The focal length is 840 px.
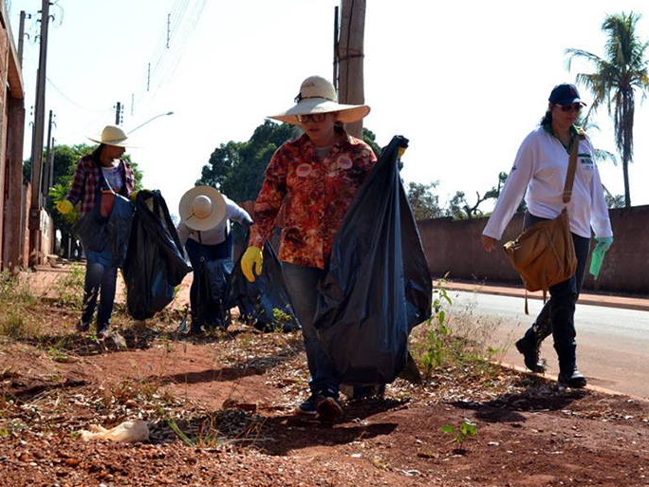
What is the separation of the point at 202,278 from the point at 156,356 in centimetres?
201

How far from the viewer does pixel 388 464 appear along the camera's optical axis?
133 inches

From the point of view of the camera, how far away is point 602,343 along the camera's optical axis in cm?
851

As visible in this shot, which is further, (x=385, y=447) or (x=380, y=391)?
(x=380, y=391)

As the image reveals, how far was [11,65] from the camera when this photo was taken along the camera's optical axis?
46.6ft

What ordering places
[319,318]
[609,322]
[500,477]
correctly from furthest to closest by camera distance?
[609,322]
[319,318]
[500,477]

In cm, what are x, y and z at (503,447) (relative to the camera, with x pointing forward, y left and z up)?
(358, -77, -88)

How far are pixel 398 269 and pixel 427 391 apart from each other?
106 cm

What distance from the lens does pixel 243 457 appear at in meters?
3.13

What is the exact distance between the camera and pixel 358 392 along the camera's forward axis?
4779 millimetres

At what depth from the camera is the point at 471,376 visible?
536 centimetres

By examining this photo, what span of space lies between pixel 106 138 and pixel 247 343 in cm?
207

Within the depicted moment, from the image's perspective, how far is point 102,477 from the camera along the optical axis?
2703 mm

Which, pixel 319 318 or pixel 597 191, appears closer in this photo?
pixel 319 318

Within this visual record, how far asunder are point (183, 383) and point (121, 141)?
2681 millimetres

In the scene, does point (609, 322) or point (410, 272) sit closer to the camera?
point (410, 272)

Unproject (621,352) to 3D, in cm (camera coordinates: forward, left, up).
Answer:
(769, -274, -101)

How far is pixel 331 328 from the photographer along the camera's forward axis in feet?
14.0

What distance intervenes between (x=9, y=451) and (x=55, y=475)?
373 mm

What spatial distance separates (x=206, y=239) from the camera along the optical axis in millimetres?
8275

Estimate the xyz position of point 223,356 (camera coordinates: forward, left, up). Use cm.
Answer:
(663, 80, -89)

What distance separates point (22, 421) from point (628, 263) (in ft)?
56.7

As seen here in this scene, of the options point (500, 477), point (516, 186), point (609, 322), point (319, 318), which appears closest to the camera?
point (500, 477)
